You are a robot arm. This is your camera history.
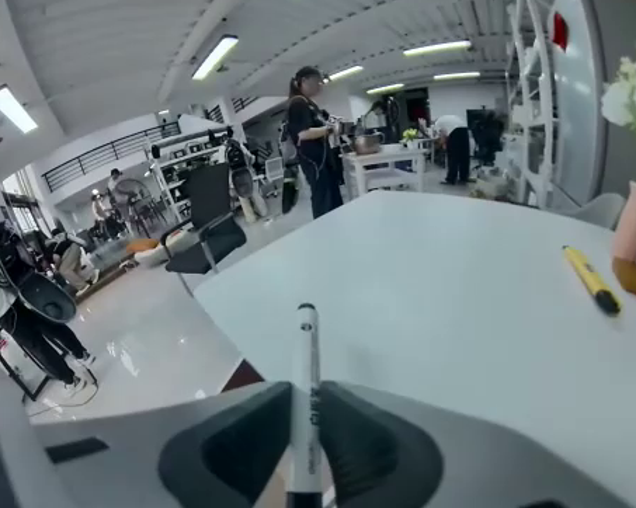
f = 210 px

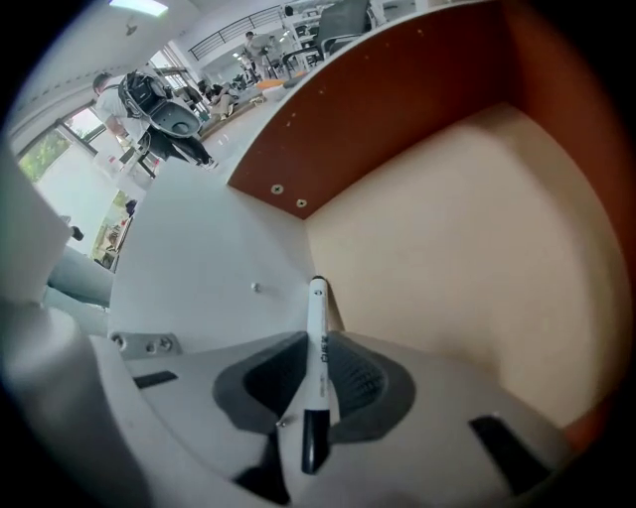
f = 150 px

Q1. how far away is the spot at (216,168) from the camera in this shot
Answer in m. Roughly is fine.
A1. 1.4 meters

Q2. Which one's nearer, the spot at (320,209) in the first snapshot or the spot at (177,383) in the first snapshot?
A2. the spot at (177,383) in the first snapshot

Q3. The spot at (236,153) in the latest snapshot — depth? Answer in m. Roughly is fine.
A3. 1.4 meters

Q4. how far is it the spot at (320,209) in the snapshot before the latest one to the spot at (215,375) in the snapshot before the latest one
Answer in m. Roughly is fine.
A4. 1.5 meters

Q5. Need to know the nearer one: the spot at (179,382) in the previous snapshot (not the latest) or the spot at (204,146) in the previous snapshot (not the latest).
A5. the spot at (179,382) in the previous snapshot (not the latest)

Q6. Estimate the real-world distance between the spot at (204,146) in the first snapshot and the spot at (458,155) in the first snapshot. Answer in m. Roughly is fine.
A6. 4.7 meters

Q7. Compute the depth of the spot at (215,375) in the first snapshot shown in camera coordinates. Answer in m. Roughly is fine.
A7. 1.0 meters

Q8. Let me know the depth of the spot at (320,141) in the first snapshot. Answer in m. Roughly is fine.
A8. 1.6 meters

